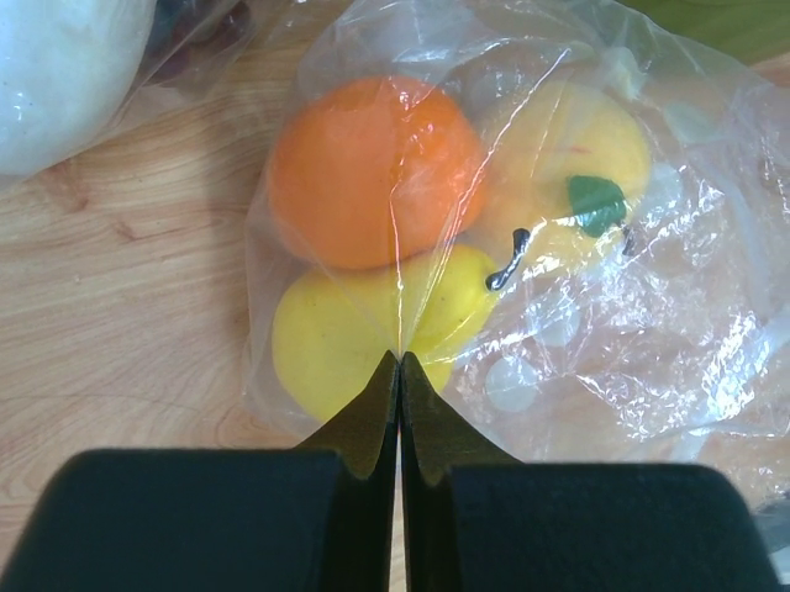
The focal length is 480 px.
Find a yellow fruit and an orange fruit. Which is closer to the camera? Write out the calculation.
Yellow fruit: pixel (561, 138), depth ≈ 18.8 cm
Orange fruit: pixel (374, 173), depth ≈ 15.0 cm
Compare the depths: 15.0 < 18.8
Closer to the camera: orange fruit
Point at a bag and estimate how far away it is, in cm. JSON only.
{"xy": [527, 194], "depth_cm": 18.0}
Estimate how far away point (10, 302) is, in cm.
18.1
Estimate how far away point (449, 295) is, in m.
0.154
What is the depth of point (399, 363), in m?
0.134
